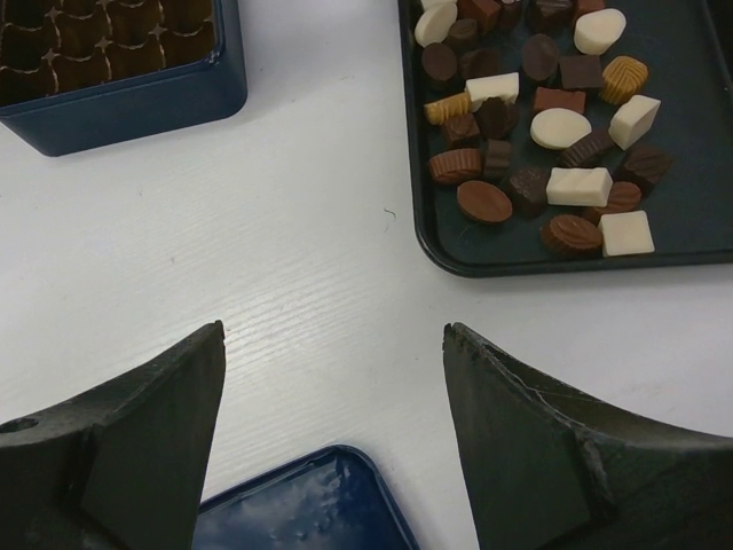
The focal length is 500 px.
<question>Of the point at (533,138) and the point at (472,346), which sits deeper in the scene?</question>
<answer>The point at (533,138)</answer>
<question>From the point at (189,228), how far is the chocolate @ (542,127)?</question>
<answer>26 cm</answer>
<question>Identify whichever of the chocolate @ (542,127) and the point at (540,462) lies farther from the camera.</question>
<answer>The chocolate @ (542,127)</answer>
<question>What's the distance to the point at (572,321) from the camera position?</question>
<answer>32 cm</answer>
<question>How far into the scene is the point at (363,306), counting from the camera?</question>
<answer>33 cm</answer>
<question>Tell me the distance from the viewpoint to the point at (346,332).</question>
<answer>32 cm</answer>
